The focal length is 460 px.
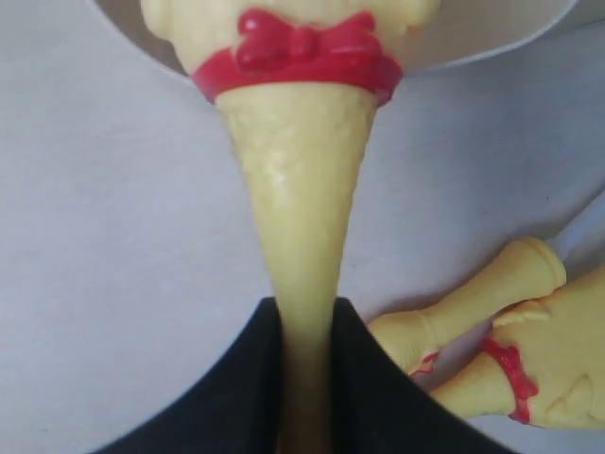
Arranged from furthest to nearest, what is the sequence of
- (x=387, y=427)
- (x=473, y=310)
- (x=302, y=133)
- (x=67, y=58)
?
(x=473, y=310) → (x=67, y=58) → (x=302, y=133) → (x=387, y=427)

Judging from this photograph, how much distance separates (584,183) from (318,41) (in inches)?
12.55

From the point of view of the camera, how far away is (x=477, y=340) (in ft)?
1.06

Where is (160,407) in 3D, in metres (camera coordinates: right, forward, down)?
(-0.085, 0.282, 0.121)

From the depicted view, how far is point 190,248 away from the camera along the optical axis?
0.917 ft

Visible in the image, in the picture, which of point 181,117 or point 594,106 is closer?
point 181,117

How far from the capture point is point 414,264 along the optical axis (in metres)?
0.31

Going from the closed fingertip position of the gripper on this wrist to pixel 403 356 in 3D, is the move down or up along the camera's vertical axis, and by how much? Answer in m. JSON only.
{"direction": "down", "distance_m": 0.058}

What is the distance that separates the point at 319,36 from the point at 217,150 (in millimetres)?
199

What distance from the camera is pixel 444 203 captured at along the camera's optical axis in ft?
1.03

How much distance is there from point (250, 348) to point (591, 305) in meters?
0.28

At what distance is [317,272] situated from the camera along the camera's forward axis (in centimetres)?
9.7

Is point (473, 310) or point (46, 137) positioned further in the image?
point (473, 310)

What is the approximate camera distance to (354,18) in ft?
0.29

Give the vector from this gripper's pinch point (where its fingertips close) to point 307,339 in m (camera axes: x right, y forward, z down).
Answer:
(0.000, -0.022, -0.004)

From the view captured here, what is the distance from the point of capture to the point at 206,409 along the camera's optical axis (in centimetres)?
6.9

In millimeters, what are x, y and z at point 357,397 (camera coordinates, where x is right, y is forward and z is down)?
(9, 73, 30)

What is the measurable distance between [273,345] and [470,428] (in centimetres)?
3.9

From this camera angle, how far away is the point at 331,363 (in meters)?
0.10

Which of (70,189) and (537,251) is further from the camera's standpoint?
(537,251)

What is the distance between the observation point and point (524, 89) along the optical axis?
1.049 ft

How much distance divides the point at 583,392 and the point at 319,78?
28.0 centimetres

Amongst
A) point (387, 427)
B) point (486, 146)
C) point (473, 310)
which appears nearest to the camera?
point (387, 427)

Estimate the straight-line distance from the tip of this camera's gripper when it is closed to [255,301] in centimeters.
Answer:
17.5

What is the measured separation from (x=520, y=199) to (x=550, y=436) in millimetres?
177

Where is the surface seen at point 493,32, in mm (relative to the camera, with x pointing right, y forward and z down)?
(66, 160, -59)

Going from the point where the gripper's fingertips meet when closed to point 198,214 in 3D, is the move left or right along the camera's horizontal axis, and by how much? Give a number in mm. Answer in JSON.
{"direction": "left", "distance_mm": 63}
